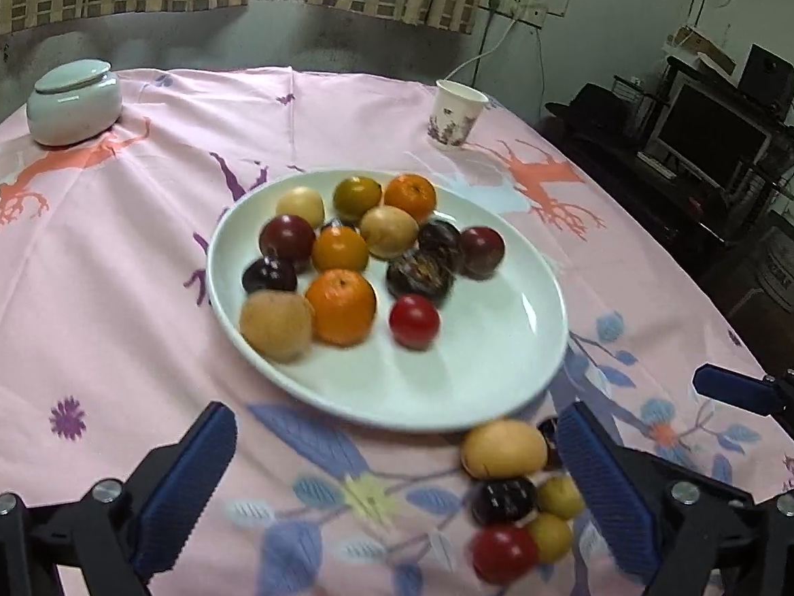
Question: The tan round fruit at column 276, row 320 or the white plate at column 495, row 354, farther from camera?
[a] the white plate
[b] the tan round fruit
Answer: [a]

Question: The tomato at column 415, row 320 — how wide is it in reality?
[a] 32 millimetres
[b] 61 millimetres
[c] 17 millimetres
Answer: [a]

